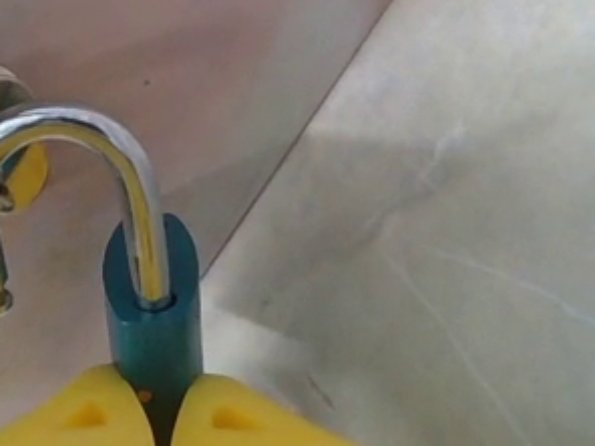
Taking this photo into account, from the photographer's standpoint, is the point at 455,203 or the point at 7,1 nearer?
the point at 7,1

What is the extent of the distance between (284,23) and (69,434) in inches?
2.26

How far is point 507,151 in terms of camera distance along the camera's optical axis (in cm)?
10.6

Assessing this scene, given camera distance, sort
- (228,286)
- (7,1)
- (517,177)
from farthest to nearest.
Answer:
1. (228,286)
2. (517,177)
3. (7,1)

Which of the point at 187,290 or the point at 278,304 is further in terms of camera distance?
the point at 278,304

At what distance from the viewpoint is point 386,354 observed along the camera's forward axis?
111mm

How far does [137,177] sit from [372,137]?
0.152 ft

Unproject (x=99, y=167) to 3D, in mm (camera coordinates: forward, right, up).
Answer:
(99, -25, 7)

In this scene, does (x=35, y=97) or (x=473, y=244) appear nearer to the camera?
(x=35, y=97)

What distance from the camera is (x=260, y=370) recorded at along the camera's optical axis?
4.76 inches

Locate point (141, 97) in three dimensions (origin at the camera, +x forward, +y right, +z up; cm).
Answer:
(9.4, -1.9, 1.5)

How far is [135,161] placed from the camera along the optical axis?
0.08 m

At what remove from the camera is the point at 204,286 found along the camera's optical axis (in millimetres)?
129

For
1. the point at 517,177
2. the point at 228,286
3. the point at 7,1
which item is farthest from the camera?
the point at 228,286

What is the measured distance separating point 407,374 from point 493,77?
1.58 inches

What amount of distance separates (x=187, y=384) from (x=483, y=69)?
5.6 cm

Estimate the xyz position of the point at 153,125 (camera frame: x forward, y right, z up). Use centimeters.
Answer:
(9.8, -1.8, 1.2)

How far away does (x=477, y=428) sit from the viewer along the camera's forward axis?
4.07 inches

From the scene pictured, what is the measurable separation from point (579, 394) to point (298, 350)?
3.7 centimetres

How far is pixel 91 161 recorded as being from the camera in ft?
0.32

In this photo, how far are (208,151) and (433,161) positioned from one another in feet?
0.10

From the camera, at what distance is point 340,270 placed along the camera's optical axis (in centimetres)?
11.6

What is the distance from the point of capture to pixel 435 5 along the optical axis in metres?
0.11
